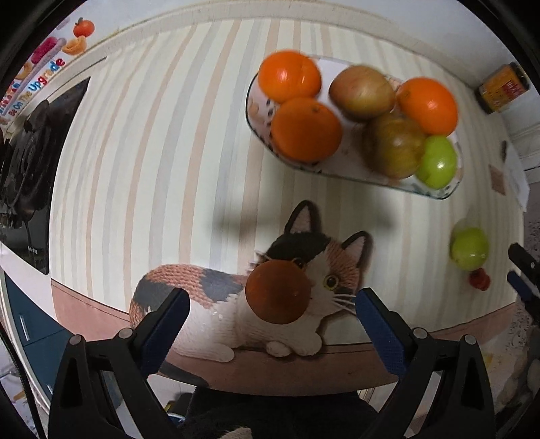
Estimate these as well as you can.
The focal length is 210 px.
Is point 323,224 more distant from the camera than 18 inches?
no
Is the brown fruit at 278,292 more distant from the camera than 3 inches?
yes
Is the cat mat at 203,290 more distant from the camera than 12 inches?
no
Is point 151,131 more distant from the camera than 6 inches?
yes
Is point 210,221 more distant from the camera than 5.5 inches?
yes
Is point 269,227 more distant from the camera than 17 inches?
no
